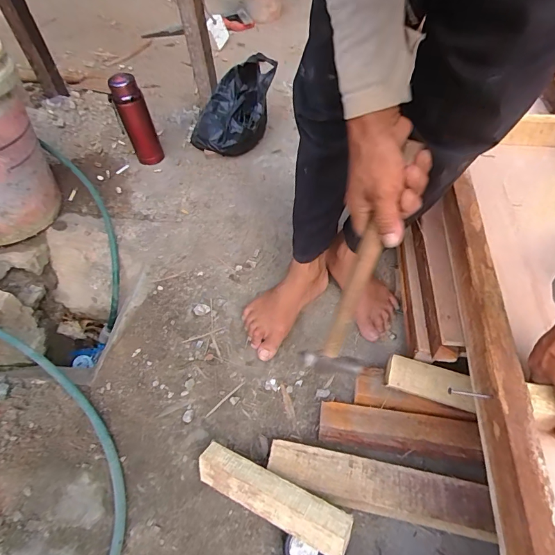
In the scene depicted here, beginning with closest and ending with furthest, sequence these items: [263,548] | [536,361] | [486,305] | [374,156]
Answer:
[374,156] → [536,361] → [486,305] → [263,548]

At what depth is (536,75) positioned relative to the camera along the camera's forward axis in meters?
0.425

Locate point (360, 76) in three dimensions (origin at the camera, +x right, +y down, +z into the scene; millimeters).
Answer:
(81, -195, 359)

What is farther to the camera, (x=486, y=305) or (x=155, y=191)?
(x=155, y=191)

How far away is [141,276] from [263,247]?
28.7 cm

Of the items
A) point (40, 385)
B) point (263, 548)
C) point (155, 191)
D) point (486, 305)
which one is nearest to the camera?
point (486, 305)

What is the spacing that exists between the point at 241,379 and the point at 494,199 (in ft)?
1.926

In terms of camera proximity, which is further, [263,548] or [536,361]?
[263,548]

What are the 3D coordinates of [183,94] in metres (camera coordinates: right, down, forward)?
(-0.352, -0.686, 1.385)

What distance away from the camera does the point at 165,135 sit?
116.0 cm

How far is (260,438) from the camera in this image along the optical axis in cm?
63.1

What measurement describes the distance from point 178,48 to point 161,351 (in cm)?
139.3

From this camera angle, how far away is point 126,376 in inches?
27.35

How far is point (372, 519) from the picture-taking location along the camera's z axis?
56.0 centimetres

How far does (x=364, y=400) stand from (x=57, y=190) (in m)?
0.913

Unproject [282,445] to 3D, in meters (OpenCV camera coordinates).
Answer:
(0.009, 0.266, 0.587)

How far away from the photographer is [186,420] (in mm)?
645

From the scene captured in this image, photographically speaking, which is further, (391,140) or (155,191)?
(155,191)

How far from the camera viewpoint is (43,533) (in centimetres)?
53.3

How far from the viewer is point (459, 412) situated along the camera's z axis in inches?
24.04

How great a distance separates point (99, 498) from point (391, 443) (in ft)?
1.517

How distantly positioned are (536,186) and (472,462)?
1.714 ft

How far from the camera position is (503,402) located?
0.415 meters
